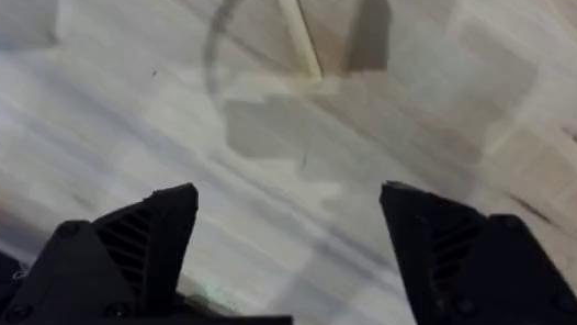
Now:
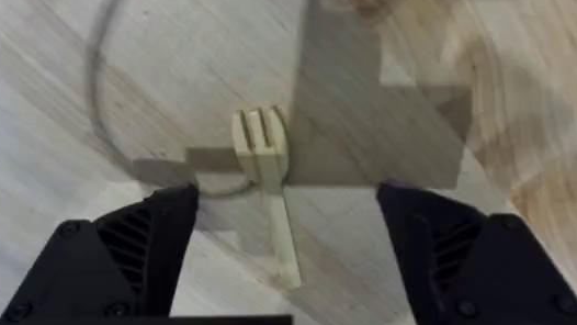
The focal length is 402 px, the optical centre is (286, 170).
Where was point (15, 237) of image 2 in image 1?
[101, 83]
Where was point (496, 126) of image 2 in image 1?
out of view
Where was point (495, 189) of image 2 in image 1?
out of view
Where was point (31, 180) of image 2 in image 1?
[108, 22]
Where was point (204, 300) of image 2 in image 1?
[250, 120]
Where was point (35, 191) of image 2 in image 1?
[112, 33]
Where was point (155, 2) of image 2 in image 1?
out of view
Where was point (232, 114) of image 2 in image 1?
out of view
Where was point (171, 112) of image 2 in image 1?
out of view
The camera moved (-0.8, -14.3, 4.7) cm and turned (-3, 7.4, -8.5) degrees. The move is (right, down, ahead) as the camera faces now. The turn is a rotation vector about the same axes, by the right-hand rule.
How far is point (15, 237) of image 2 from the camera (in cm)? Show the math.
In image 1: (101, 83)
Lens distortion: small
With the camera's turn undone = (101, 83) rotated by (3, -7.4, 8.5) degrees = (49, 21)
Disparity in y = 21 - 237 = -216 px
Pixels from centre = 21 - 170 = -149 px
Depth = (focal length * move down - pixels from centre * move ahead) / disparity = (402 * (-14.3) - (-149) * 4.7) / (-216) = (-5748.6 - (-700.3)) / (-216) = -5048.3 / (-216) = 23.4 cm
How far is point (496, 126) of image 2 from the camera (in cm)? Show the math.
In image 1: out of view, so can't triangulate
Estimated depth ~ 18.4 cm
